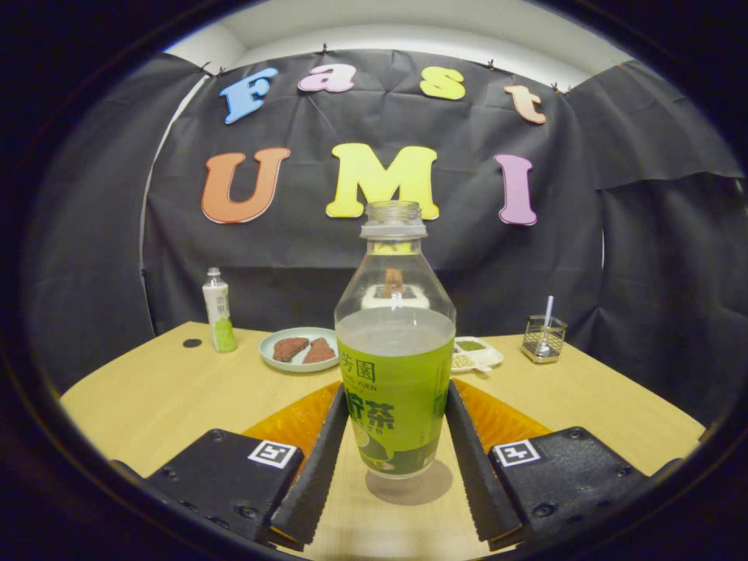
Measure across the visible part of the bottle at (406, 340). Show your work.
Real span ≈ 5.4 cm
Opposite edges: (337, 340), (453, 340)
Span in the image = 453 - 337 = 116 px
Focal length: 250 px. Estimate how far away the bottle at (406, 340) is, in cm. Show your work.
Distance = focal length × real span / span in the image = 250 × 5.4 / 116 = 11.6 cm
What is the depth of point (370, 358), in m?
0.104
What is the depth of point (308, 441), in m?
0.080
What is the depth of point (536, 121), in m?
0.715
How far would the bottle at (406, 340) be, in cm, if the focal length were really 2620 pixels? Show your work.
Distance = focal length × real span / span in the image = 2620 × 5.4 / 116 = 122.0 cm
